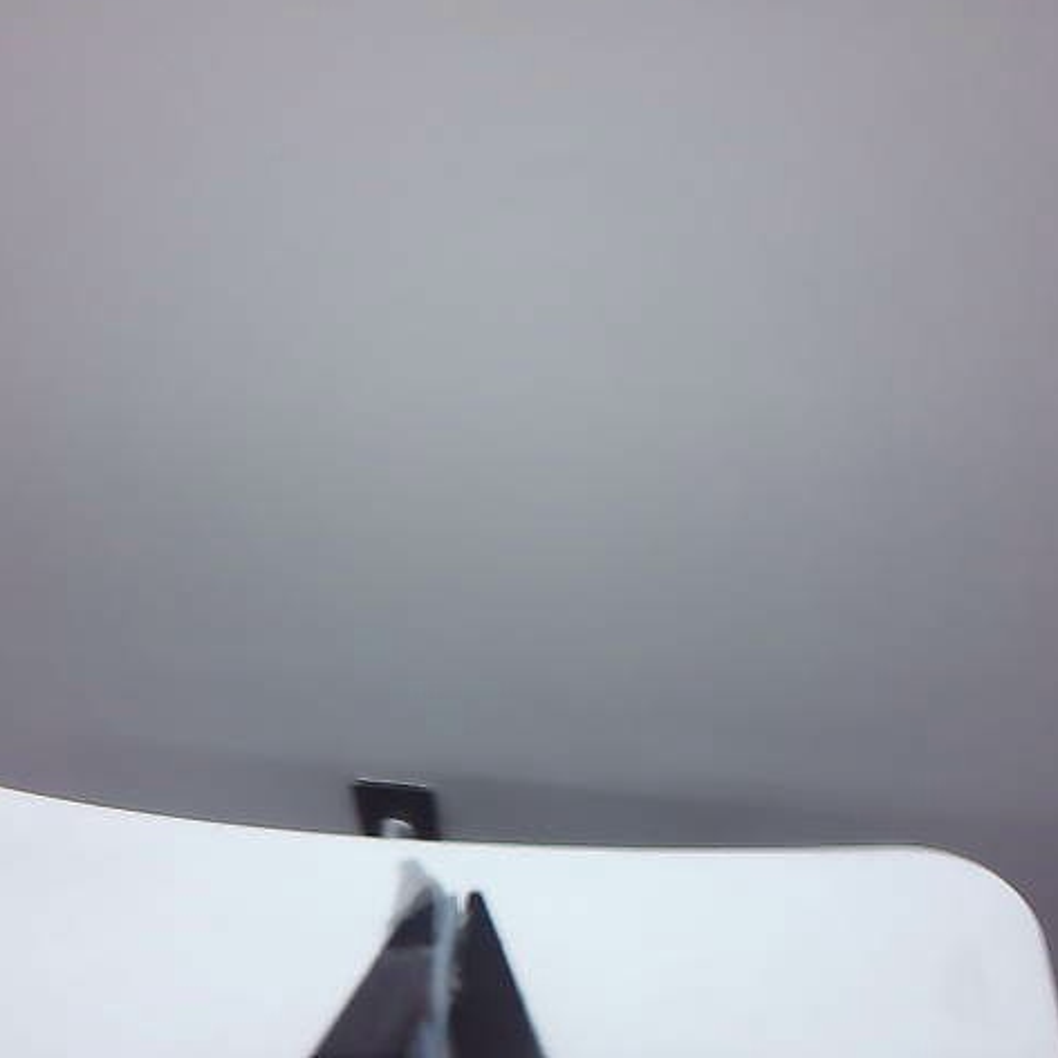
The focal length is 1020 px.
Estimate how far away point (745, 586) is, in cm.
81.8
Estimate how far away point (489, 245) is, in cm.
76.4
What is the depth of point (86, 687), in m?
1.06
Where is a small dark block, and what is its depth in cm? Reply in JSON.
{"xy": [391, 808], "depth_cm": 101.2}
